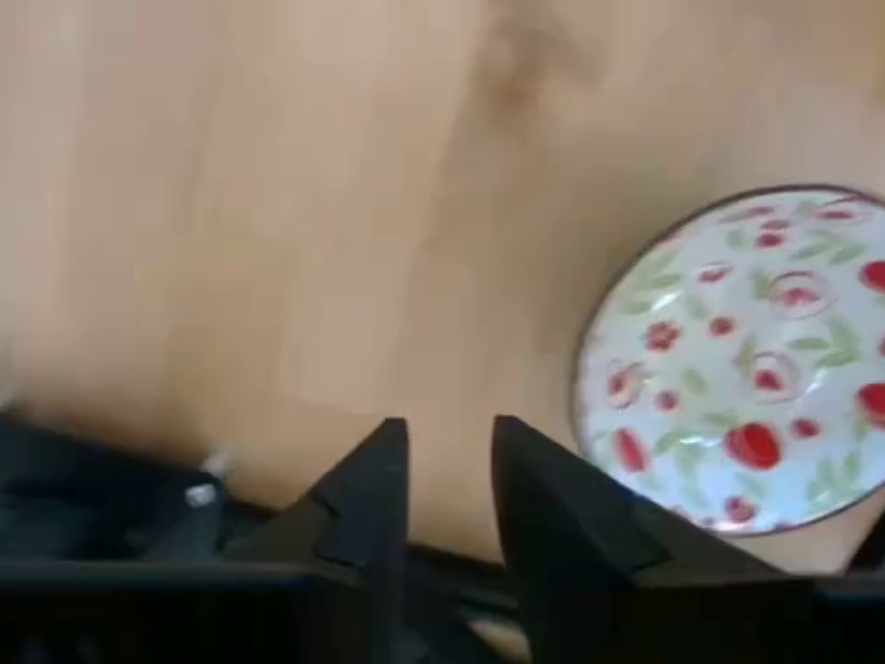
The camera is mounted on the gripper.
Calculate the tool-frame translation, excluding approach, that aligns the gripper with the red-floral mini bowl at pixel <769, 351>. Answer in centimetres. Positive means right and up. 14.4, -2.9
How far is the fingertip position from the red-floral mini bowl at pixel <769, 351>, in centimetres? 19.1
